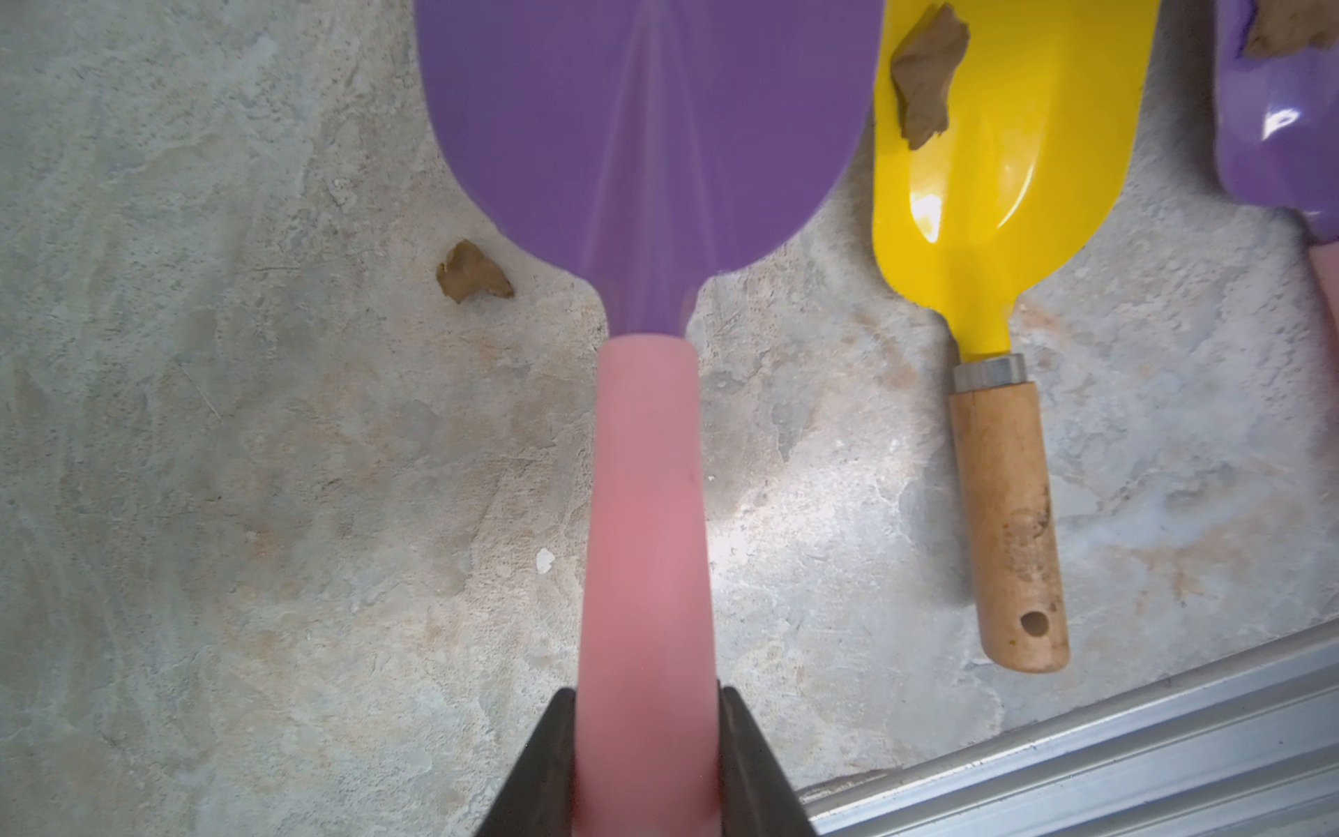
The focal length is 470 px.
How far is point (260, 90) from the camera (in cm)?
14.6
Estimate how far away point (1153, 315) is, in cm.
14.5
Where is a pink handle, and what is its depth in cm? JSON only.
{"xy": [648, 736], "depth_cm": 6.2}
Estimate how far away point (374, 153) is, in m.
0.148
